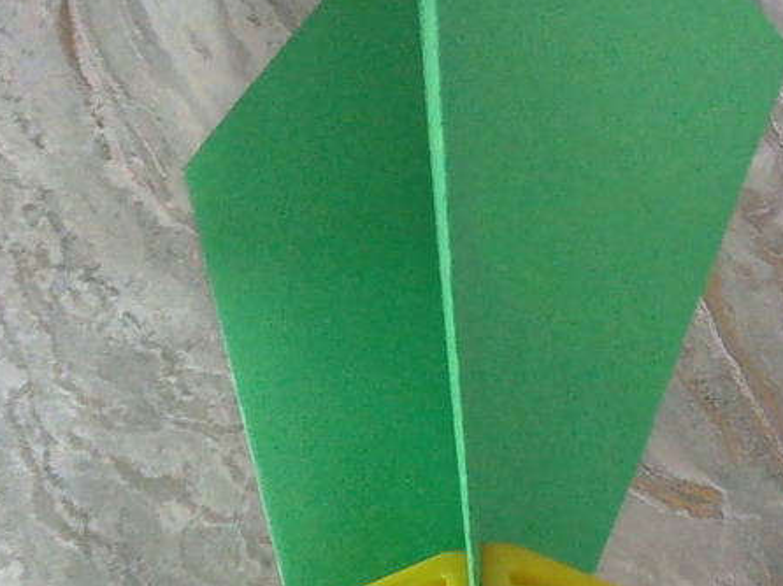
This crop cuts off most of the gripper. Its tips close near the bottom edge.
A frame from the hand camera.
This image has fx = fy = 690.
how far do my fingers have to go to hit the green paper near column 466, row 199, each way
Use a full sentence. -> Travel 0.2 cm to the left, 3.9 cm up and 5.3 cm forward.
